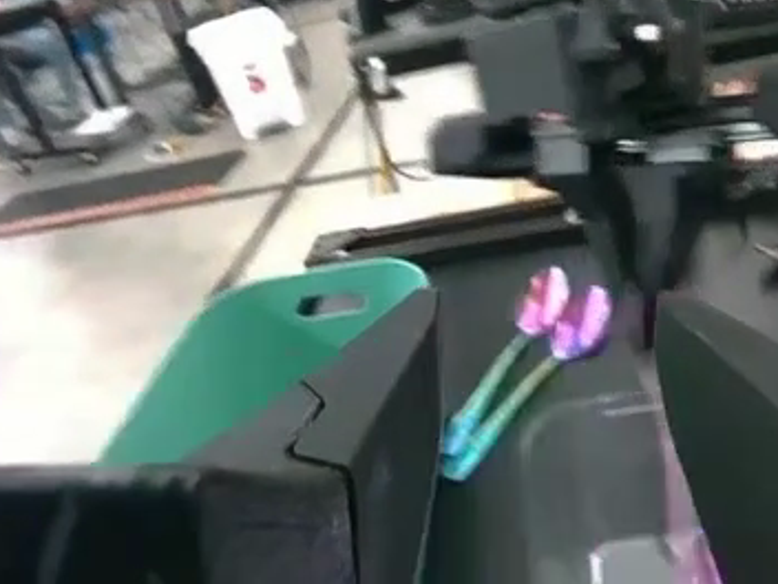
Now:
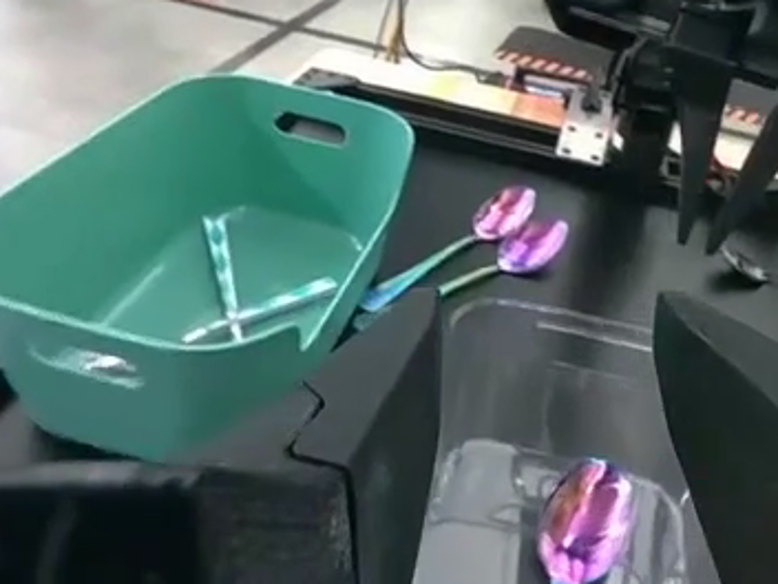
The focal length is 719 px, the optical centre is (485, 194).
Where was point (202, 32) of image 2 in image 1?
[216, 224]
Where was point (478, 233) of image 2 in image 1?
[525, 330]
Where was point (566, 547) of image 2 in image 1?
out of view
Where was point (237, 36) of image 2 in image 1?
[248, 215]
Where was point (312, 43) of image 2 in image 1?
[316, 192]
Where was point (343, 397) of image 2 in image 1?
on the gripper
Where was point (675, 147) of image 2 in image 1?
hidden
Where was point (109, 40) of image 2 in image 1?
[138, 267]
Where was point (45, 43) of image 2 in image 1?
[83, 294]
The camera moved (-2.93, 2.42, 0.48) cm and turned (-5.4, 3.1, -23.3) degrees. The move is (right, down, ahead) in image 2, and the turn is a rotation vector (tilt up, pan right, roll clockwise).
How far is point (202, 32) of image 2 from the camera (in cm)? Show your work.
Match in image 1: (216, 224)
Lens distortion: small
Without the rotation = (216, 224) rotated by (5.4, -3.1, 23.3) degrees = (194, 38)
Parallax in x = 194 − 202 = -8 px, too small to triangulate
Depth ≈ 295.5 cm
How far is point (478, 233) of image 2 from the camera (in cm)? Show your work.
Match in image 1: (525, 330)
Lens distortion: small
Without the rotation = (525, 330) rotated by (5.4, -3.1, 23.3) degrees = (444, 260)
Parallax in x = 444 − 478 = -34 px
Pixels from centre = 444 − 485 = -41 px
Depth = (focal length × move right − pixels from centre × move ahead) / parallax = (719 × (-2.93) − (-41) × 0.48) / (-34) = (-2106.67 − (-19.68)) / (-34) = -2086.99 / (-34) = 61.4 cm
